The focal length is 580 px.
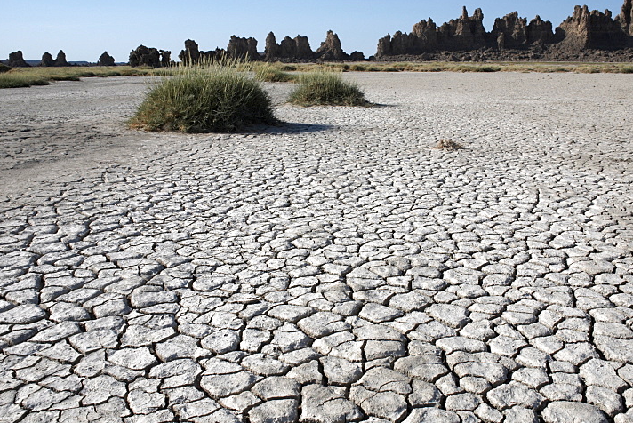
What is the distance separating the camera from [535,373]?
2.59m

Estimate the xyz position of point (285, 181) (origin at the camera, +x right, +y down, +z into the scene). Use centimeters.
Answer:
(-33, -33, 635)

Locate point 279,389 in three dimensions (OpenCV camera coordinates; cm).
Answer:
(-16, 77, 250)

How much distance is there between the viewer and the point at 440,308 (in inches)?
128

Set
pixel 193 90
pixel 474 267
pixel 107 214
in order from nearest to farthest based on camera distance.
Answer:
pixel 474 267 < pixel 107 214 < pixel 193 90

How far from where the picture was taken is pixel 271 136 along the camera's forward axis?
9.70 m

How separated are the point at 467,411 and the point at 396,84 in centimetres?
2601

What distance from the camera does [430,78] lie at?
3409cm

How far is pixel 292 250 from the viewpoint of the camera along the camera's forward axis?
419 cm

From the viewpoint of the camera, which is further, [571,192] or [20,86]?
[20,86]

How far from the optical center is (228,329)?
9.95 ft

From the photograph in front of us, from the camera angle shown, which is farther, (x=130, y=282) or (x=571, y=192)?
(x=571, y=192)

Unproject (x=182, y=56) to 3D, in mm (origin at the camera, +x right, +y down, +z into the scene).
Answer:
(-3095, -3596, 13467)

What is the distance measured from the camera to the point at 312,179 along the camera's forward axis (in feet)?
21.1

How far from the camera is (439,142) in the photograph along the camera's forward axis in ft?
27.8

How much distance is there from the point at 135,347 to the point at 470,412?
1617 millimetres

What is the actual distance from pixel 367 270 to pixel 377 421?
1594mm

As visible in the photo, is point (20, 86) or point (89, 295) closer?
point (89, 295)

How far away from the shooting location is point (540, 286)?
3534mm

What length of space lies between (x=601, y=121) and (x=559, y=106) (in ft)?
11.9

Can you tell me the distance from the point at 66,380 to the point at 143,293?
3.08 ft

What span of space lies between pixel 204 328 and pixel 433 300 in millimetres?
1316

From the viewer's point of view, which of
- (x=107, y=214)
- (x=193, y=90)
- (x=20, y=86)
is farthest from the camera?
(x=20, y=86)
